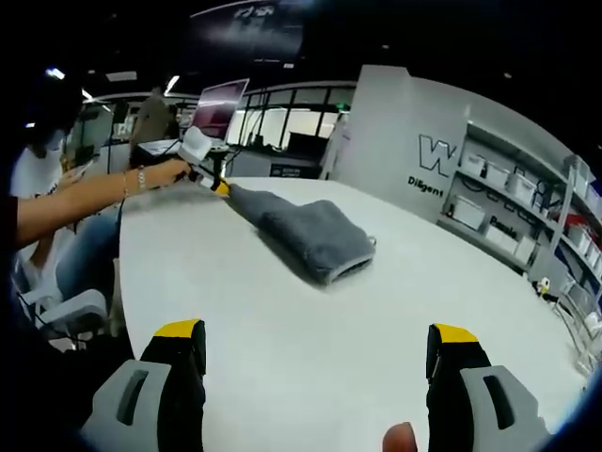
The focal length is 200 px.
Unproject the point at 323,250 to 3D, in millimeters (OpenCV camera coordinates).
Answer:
(17, 23, 297)

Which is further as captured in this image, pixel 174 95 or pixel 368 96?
pixel 174 95

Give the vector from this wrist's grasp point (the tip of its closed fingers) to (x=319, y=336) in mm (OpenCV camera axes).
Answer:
(-3, 55, 68)

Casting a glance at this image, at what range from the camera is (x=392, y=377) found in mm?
156

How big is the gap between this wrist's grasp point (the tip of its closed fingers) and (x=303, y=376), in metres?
0.078

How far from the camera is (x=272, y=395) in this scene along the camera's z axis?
12.3 centimetres

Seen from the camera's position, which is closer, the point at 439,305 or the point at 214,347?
the point at 214,347

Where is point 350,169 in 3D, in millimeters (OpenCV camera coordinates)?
(571, -958, 2814)

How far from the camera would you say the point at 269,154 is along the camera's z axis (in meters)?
2.311

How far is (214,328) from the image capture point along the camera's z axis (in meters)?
0.169

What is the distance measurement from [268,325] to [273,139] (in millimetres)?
5164

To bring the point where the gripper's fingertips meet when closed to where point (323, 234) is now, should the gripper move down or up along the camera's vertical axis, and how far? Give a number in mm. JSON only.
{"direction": "up", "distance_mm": 56}

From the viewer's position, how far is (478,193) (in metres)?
1.852

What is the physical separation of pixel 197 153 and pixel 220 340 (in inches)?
15.54

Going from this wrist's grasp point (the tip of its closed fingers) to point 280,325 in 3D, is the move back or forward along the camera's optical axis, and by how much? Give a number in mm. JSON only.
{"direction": "forward", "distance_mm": 71}

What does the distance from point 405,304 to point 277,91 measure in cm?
560.2

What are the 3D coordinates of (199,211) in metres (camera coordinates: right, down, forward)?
(-0.253, -0.053, 0.399)

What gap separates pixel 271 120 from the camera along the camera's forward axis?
4522mm

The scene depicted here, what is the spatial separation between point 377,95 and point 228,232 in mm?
3049

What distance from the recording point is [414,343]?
20.4 centimetres

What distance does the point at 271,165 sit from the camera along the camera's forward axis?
7.515 feet

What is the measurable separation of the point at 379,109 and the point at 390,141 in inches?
20.80

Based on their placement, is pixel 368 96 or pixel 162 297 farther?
pixel 368 96

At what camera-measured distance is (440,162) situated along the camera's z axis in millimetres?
2110

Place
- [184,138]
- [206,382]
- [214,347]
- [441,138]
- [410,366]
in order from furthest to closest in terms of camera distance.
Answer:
[441,138] → [184,138] → [410,366] → [214,347] → [206,382]

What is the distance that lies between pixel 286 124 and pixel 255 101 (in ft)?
5.614

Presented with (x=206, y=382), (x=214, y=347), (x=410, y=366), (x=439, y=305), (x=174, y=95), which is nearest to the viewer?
(x=206, y=382)
